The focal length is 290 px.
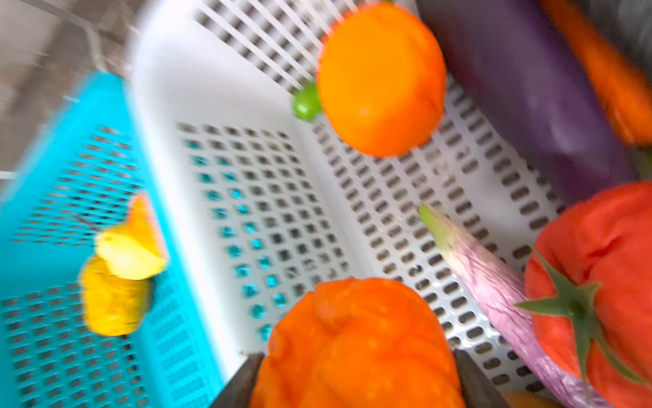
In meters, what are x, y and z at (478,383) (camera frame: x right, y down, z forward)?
(0.041, 0.045, 0.074)

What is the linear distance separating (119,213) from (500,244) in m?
0.324

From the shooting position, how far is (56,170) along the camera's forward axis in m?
0.237

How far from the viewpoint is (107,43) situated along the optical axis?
15.23 inches

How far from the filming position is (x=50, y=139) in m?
0.218

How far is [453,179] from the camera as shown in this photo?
0.599ft

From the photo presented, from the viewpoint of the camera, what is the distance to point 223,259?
15.3cm

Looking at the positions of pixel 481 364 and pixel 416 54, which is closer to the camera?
pixel 416 54

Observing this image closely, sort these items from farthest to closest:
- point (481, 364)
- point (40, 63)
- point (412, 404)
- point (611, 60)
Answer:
point (40, 63), point (481, 364), point (611, 60), point (412, 404)

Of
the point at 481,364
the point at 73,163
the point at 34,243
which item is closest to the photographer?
the point at 481,364

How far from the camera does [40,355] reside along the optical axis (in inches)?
11.62

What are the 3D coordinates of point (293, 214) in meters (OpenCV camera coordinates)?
(-0.020, 0.007, 0.196)

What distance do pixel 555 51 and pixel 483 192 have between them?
0.079m

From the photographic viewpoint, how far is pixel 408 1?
183 mm

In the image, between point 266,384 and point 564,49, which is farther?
point 564,49

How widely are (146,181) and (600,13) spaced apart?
0.736 feet

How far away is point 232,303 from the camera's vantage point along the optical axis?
14.5 cm

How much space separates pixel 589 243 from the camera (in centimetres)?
8.6

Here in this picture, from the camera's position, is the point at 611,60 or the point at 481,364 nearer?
the point at 611,60

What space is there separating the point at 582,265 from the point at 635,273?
1.5cm

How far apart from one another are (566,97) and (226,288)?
17.8cm

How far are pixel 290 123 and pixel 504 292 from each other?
0.182 metres

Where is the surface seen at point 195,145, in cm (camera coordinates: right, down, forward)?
(-7.5, -3.2, 17.8)
